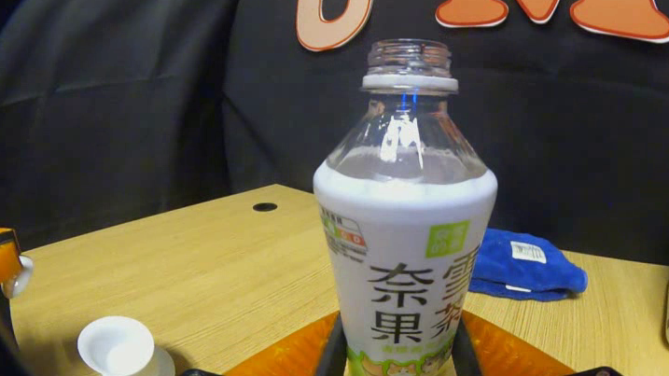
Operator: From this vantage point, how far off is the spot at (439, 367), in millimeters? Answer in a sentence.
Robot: From the lens, the spot at (439, 367) is about 102 millimeters away.
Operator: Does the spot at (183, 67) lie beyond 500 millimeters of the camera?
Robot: Yes
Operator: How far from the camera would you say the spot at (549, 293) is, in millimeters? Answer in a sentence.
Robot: From the viewpoint of this photo, the spot at (549, 293) is 264 millimeters away.
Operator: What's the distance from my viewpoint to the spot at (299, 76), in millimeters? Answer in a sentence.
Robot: The distance between the lens and the spot at (299, 76) is 660 millimeters.
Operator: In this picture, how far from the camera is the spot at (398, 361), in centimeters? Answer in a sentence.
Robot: The spot at (398, 361) lies at roughly 9.3 centimeters from the camera.
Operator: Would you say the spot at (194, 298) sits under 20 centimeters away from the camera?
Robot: No
